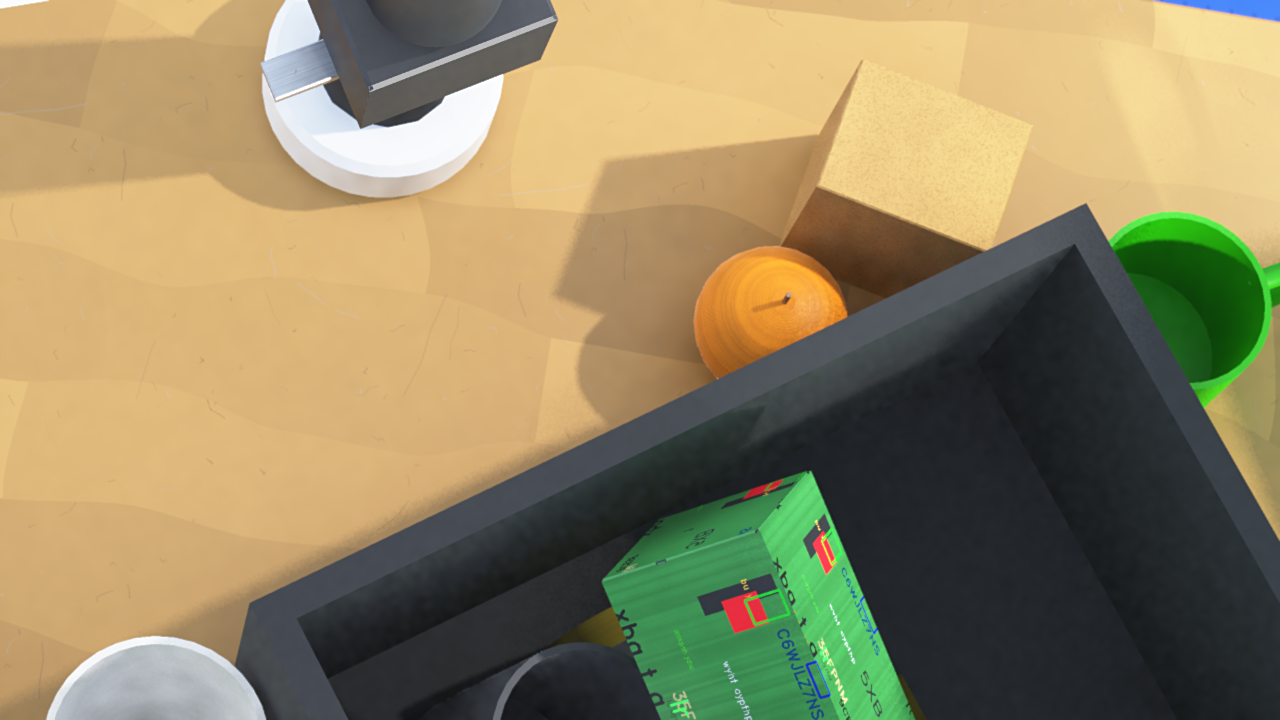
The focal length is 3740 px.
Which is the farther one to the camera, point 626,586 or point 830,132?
point 830,132

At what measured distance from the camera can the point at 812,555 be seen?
146.3cm

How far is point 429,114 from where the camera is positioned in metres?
1.637

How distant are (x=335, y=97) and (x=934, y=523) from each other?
32.3 cm

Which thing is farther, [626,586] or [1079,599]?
[1079,599]

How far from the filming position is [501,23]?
118.8 cm

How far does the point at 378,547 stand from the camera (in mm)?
1438

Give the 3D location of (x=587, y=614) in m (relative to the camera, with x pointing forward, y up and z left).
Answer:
(1.616, -0.110, 0.023)

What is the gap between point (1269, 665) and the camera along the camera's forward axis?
1524 millimetres

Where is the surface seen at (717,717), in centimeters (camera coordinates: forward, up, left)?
(145.2, -13.9, -3.0)

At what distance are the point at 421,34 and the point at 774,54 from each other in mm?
560

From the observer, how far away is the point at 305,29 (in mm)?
1640

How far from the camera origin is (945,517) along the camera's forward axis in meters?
1.654

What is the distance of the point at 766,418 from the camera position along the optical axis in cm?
153.7

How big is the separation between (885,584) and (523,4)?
20.43 inches

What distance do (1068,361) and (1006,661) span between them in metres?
0.146

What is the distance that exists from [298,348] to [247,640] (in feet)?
0.659

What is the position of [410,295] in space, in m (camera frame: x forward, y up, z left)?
(1.649, 0.028, 0.101)

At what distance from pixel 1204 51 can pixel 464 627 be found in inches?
17.63

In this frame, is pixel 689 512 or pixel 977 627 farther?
pixel 977 627

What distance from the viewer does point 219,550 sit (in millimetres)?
1602
